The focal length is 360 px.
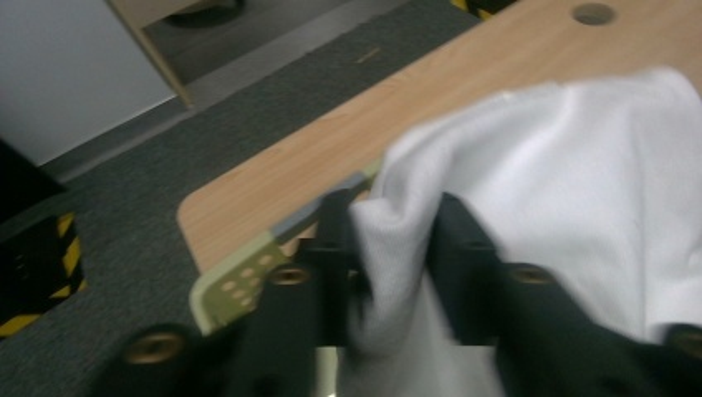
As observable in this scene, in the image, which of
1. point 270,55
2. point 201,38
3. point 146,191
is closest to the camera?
point 146,191

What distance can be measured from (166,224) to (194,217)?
85.0 centimetres

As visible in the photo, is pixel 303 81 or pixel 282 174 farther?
pixel 303 81

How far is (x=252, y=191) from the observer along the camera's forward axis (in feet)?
1.246

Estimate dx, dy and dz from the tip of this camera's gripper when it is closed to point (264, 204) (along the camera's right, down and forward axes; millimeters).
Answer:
(-99, -2, 254)

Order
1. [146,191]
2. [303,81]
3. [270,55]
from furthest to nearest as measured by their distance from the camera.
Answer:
1. [270,55]
2. [303,81]
3. [146,191]

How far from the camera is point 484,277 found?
2.82 inches

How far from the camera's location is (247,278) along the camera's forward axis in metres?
0.257

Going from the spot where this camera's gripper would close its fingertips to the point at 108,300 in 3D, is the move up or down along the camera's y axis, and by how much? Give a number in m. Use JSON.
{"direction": "down", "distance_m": 0.280}

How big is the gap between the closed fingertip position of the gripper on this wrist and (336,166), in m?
0.271

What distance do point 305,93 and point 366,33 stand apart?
1.323ft

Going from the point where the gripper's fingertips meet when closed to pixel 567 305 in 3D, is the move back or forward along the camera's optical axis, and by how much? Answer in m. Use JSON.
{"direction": "back", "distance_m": 0.055}

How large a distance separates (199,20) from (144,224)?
112.5 cm

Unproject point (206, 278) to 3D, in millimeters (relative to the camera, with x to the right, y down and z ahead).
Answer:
(-97, 53, 240)

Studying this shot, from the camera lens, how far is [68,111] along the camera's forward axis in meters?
1.206

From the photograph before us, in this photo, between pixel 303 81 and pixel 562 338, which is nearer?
pixel 562 338

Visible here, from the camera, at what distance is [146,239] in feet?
3.596

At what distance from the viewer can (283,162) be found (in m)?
0.394

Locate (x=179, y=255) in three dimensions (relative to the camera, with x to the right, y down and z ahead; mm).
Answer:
(-503, 166, 1046)

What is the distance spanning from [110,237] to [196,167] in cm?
33.9

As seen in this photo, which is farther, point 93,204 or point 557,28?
point 93,204

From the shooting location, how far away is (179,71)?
5.057 feet

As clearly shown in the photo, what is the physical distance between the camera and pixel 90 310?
1001 mm

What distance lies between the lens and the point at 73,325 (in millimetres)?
985

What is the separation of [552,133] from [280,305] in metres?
0.106

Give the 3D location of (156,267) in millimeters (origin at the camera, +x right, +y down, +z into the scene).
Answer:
(-567, 199, 1039)

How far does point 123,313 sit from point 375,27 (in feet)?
4.501
